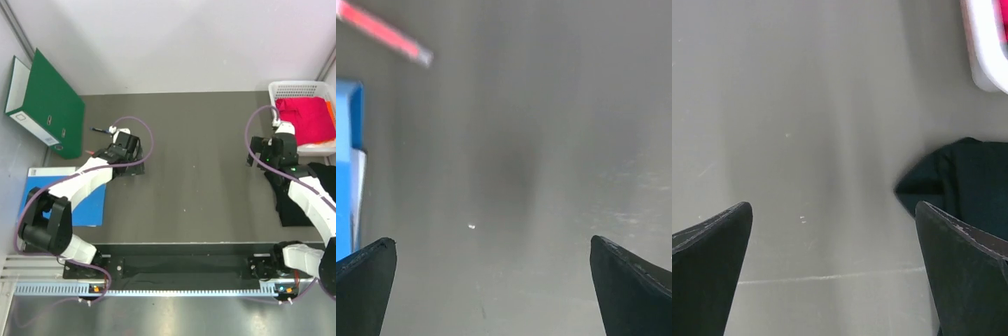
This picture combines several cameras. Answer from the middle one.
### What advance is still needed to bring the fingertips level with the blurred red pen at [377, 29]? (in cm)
10.8

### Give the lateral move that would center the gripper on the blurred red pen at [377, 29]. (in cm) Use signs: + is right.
-6.3

